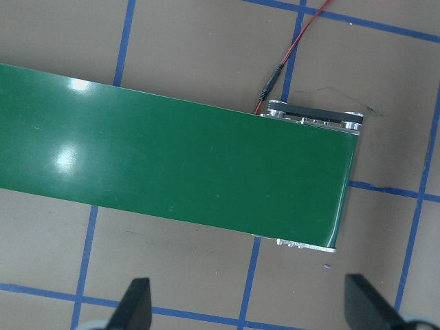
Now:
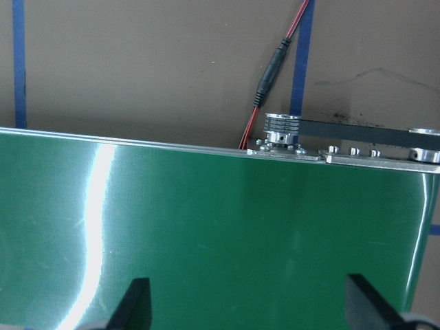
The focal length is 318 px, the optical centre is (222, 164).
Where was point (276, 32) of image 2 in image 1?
[275, 60]
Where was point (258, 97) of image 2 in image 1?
[263, 94]
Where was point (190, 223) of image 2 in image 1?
[225, 151]
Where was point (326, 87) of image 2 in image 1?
[301, 94]
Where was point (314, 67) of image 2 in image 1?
[295, 82]
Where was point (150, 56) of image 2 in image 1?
[203, 64]
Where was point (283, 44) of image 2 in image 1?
[279, 67]
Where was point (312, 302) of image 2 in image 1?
[289, 204]
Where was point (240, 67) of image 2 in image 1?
[254, 77]
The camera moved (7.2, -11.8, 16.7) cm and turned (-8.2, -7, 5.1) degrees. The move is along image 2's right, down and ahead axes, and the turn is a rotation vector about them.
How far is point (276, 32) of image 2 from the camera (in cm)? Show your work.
In image 1: (275, 60)
Lens distortion: small
With the camera's turn undone = (275, 60) rotated by (8.2, 7, -5.1) degrees = (308, -4)
Parallax in y = -4 − 32 = -36 px
Pixels from centre = -4 − 164 = -168 px
Depth = (focal length × move down − pixels from centre × move ahead) ÷ parallax = (318 × (-11.8) − (-168) × 16.7) ÷ (-36) = (-3752.4 − (-2805.6)) ÷ (-36) = -946.8 ÷ (-36) = 26.3 cm
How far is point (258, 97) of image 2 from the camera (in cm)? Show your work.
In image 1: (263, 94)
Lens distortion: small
With the camera's turn undone = (263, 94) rotated by (8.2, 7, -5.1) degrees = (297, 37)
Parallax in y = 37 − 97 = -60 px
Pixels from centre = 37 − 164 = -127 px
Depth = (focal length × move down − pixels from centre × move ahead) ÷ parallax = (318 × (-11.8) − (-127) × 16.7) ÷ (-60) = (-3752.4 − (-2120.9)) ÷ (-60) = -1631.5 ÷ (-60) = 27.2 cm
